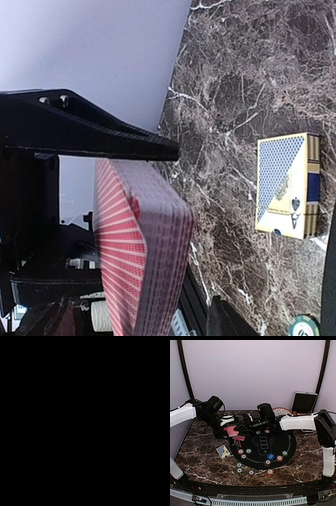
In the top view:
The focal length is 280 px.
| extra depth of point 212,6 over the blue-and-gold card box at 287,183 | 0.153 metres |
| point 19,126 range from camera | 0.100 metres |
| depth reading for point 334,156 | 0.213 metres |
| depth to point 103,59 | 0.510 metres |
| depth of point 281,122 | 0.273 metres |
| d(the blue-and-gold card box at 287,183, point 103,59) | 0.420 metres |
